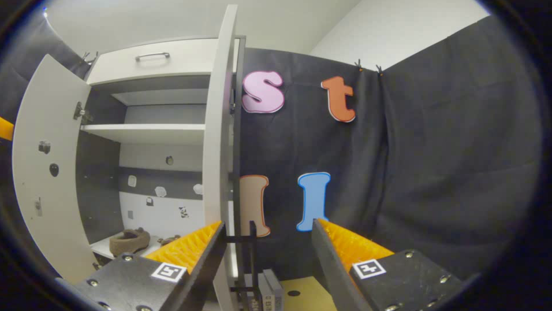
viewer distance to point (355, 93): 0.88 m
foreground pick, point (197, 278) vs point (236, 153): point (197, 278)
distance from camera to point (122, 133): 0.42 m
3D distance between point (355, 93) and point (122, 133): 1.06 m
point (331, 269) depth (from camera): 0.09 m
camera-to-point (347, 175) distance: 0.83 m
